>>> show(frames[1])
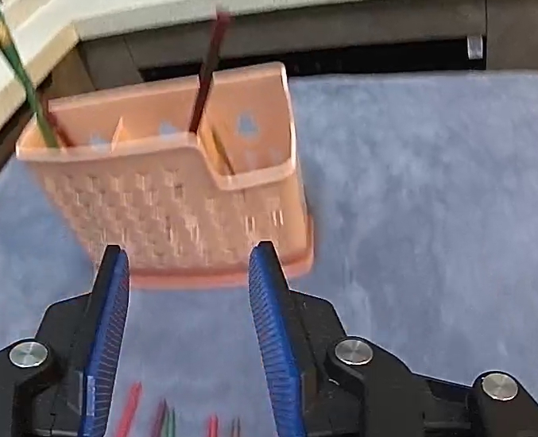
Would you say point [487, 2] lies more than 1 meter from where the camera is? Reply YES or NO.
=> NO
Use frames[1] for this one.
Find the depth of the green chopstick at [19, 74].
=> 0.317 meters
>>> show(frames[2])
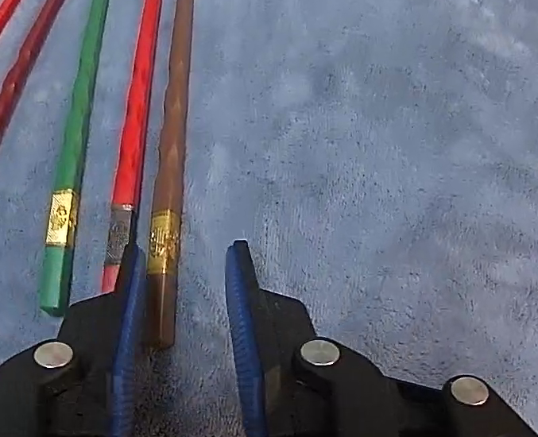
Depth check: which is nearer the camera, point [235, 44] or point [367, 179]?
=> Point [367, 179]
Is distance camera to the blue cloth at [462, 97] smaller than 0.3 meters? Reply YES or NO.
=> YES
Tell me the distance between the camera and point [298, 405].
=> 0.077 meters
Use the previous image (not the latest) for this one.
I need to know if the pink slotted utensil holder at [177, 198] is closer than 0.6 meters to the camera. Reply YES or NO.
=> YES
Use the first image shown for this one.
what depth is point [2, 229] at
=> 0.470 meters
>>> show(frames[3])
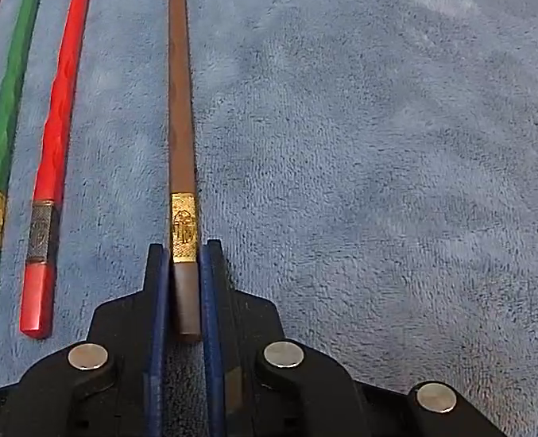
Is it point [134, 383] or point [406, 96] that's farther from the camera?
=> Point [406, 96]
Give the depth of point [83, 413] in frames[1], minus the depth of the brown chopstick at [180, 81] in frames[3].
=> -0.081 meters
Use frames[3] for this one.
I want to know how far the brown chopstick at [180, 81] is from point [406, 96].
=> 0.072 meters
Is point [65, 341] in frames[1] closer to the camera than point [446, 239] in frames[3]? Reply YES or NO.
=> YES
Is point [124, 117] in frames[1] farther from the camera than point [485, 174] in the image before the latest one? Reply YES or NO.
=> YES
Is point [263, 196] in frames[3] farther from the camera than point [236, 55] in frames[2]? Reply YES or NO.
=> NO
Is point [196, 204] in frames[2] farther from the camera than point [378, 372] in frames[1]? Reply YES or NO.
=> YES
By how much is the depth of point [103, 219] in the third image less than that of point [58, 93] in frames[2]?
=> 0.035 meters
